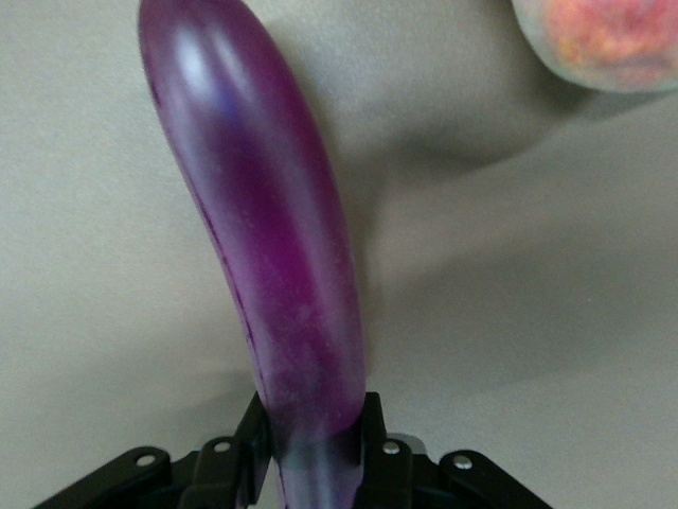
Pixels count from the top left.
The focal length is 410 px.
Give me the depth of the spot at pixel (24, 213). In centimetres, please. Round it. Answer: approx. 15 centimetres
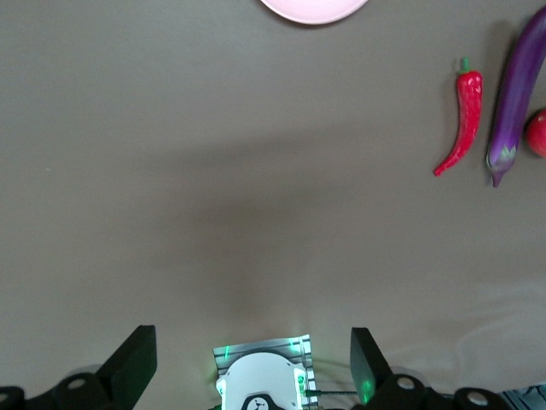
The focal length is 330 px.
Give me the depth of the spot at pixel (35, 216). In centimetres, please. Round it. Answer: approx. 51 centimetres
